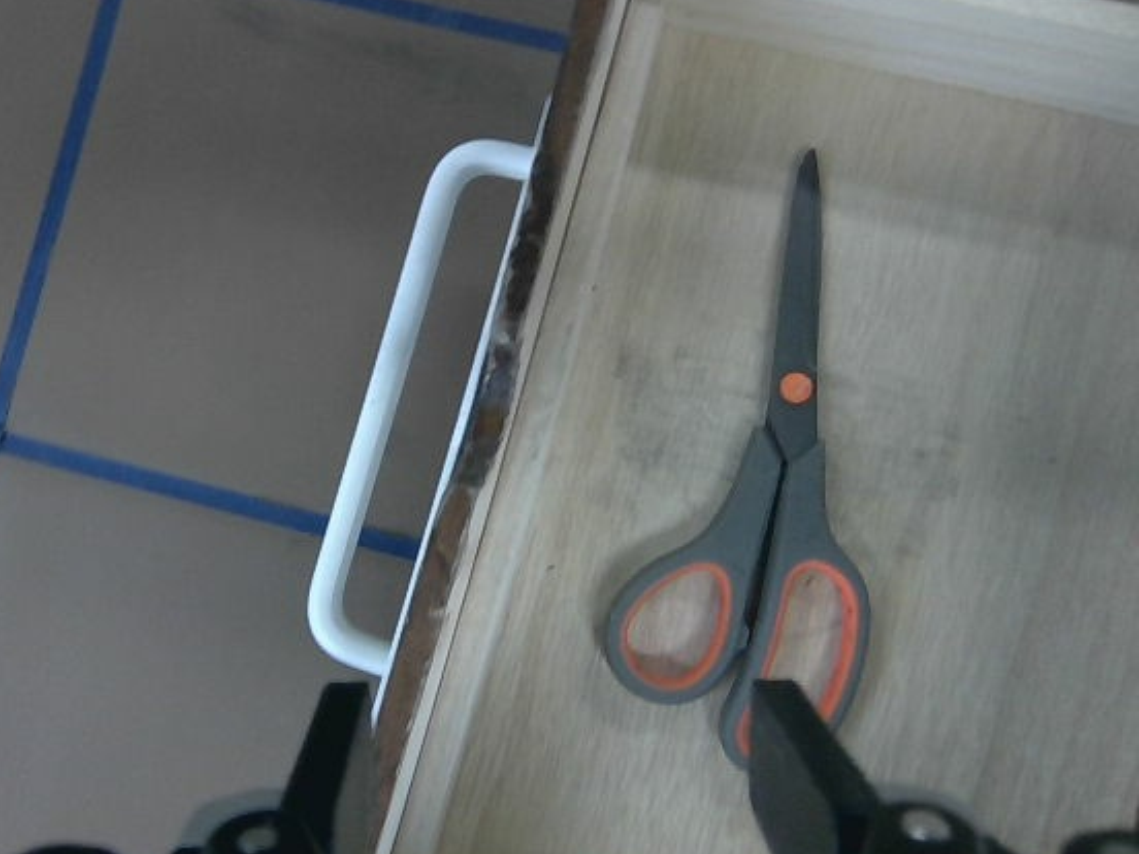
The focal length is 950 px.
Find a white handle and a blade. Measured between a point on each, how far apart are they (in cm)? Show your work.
White handle: at (504, 159), depth ≈ 29.4 cm
Blade: at (793, 421), depth ≈ 30.6 cm
Gap across the image ≈ 12.3 cm
Depth gap = 30.6 − 29.4 = 1.2 cm
Distance = √(gap across the image² + depth gap²) = √(12.3² + 1.2²) = 12.4 cm
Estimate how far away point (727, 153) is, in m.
0.323
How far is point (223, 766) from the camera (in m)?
0.425
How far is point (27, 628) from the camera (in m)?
0.431
